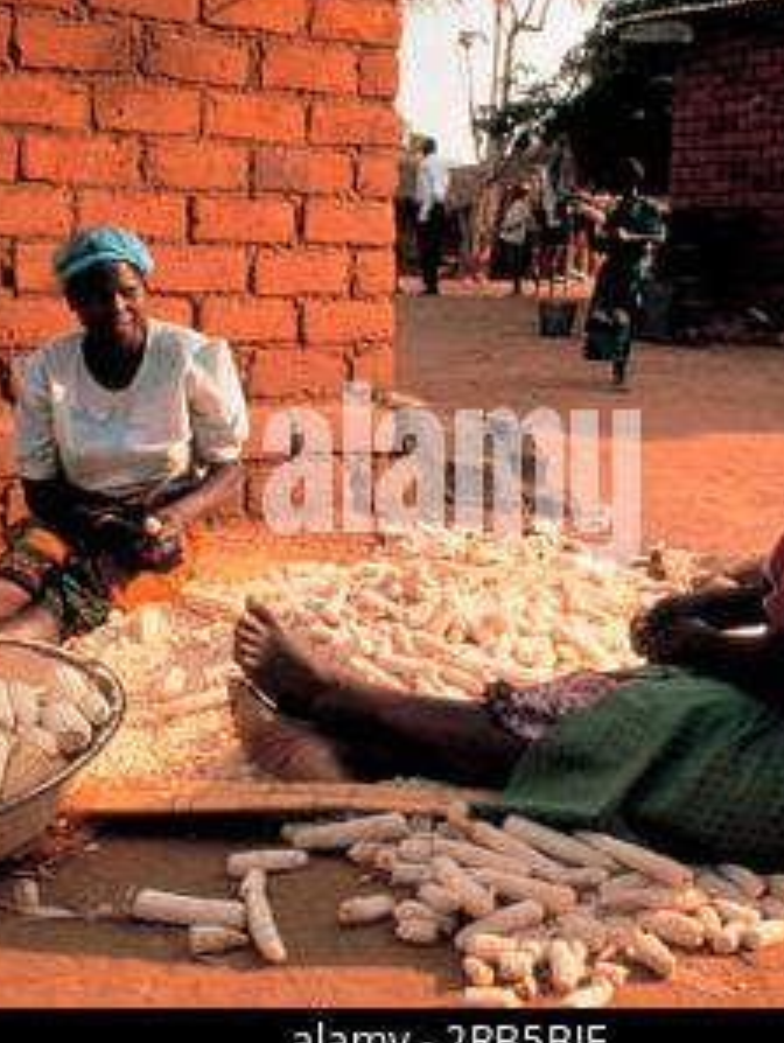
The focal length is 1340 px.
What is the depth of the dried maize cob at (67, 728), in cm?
257.6
